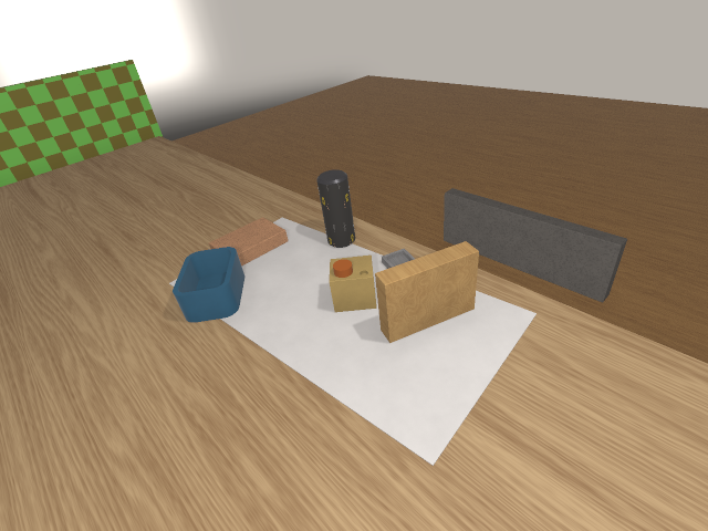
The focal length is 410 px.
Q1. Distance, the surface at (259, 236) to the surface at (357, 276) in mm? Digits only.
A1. 272

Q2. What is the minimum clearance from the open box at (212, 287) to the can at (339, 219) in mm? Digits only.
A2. 162

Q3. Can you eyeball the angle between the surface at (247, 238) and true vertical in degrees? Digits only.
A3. 90

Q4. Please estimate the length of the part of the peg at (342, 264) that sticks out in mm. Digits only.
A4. 13

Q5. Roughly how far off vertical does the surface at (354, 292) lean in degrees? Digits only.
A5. 0

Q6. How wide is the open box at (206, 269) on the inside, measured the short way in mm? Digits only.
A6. 70

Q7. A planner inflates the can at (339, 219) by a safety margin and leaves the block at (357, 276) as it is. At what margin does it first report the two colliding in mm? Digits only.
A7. 115

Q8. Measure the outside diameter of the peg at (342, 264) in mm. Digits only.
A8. 28

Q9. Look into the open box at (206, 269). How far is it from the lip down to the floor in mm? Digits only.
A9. 46

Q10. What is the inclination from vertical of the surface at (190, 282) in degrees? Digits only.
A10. 1

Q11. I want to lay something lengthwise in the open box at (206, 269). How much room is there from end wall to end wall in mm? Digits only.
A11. 105

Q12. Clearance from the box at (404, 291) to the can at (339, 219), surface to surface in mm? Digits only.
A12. 221

